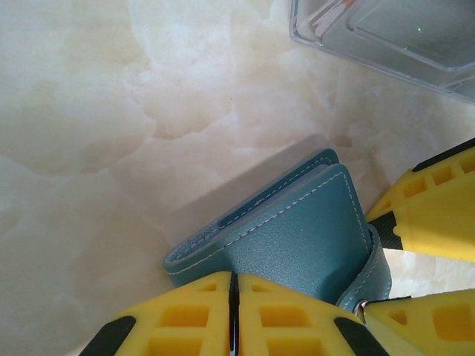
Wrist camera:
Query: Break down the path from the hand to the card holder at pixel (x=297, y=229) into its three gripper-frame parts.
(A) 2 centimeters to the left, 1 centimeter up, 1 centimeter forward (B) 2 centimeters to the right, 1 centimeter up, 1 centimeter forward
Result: (B) 2 centimeters to the right, 1 centimeter up, 1 centimeter forward
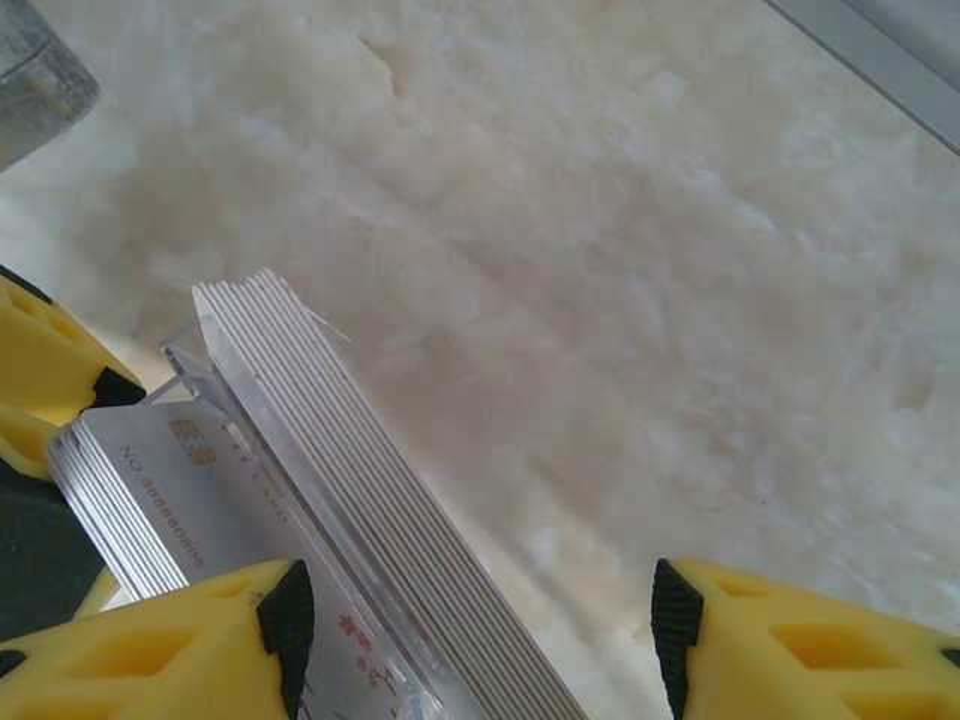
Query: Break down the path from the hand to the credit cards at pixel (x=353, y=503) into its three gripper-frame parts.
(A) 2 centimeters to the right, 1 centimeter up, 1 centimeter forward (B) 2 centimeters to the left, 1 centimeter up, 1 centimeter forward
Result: (B) 2 centimeters to the left, 1 centimeter up, 1 centimeter forward
